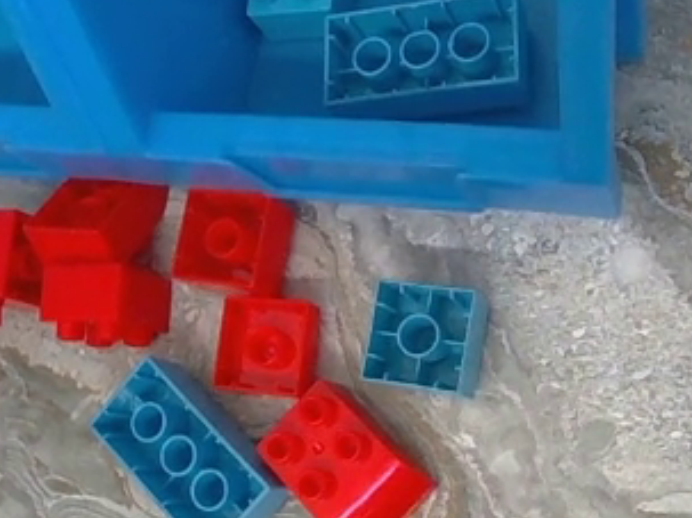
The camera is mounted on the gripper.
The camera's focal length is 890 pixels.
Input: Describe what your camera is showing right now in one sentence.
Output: Several red and teal-blue toy building bricks lie on a grey and beige stone-patterned surface beside a blue plastic container that has more teal-blue bricks inside.
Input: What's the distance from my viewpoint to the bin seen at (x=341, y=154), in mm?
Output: 252
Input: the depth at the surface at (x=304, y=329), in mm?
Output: 292
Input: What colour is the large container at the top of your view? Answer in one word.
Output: Blue
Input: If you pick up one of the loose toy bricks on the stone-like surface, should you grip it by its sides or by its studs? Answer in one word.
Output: Sides
